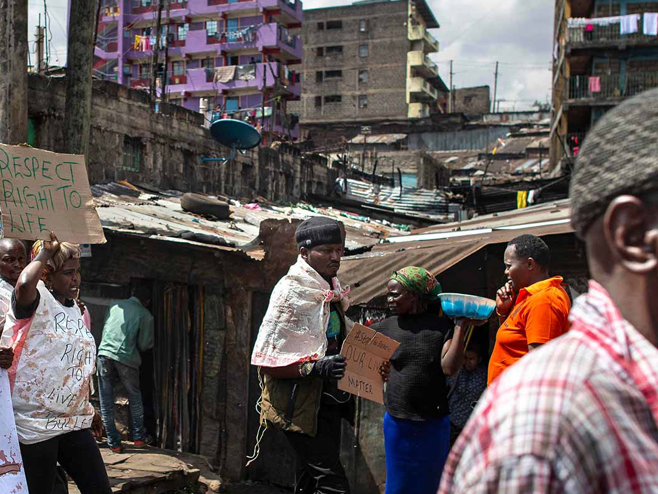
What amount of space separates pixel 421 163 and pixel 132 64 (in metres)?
35.8

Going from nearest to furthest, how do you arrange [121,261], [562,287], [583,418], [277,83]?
1. [583,418]
2. [562,287]
3. [121,261]
4. [277,83]

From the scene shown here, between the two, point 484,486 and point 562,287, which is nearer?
point 484,486

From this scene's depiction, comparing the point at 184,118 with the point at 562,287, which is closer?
the point at 562,287

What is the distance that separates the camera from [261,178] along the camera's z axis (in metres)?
21.8

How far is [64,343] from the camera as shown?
4.99 m

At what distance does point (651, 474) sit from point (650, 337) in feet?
0.73

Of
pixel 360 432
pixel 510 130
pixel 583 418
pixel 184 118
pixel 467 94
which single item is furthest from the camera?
pixel 467 94

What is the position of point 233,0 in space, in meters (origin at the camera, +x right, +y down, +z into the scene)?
(-7.67, -19.39, 76.00)

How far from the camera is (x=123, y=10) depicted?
58.3 meters

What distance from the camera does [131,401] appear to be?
385 inches

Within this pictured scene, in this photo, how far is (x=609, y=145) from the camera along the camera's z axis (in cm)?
147

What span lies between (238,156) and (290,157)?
449 centimetres

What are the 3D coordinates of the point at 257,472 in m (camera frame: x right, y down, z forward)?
(-0.70, 2.19, 9.16)

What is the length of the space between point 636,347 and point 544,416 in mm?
196

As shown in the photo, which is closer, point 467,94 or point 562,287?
point 562,287

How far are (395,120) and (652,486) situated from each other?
59.8m

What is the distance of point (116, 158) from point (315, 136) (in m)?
46.7

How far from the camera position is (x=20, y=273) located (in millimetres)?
5092

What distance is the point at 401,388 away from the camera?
6352 millimetres

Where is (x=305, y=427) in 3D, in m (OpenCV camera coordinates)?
(-0.14, 1.04, 5.48)

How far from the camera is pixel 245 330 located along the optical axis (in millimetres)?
9268

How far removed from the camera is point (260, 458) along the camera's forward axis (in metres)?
9.21
